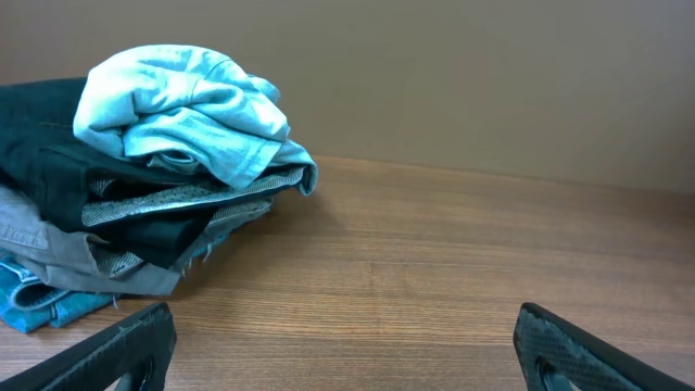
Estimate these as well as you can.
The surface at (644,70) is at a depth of 59 cm.
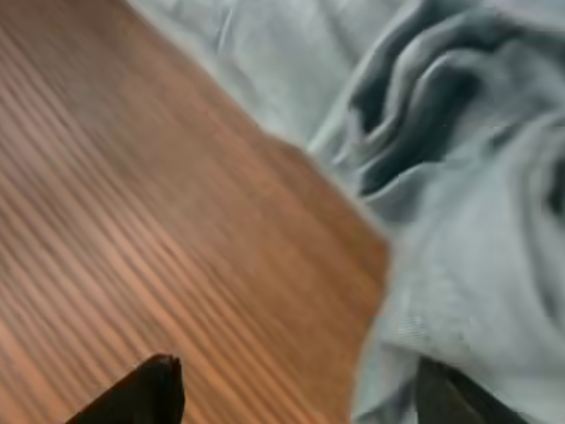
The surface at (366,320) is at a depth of 16 cm.
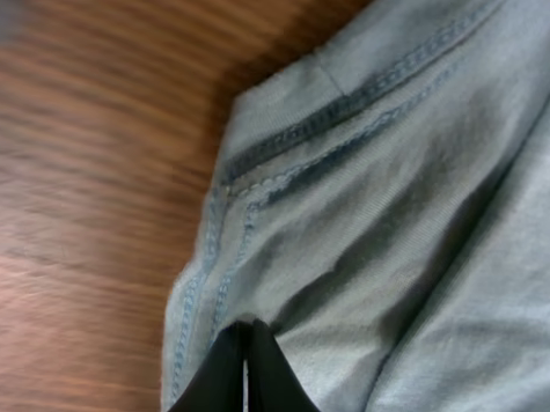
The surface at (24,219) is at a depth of 7 cm.
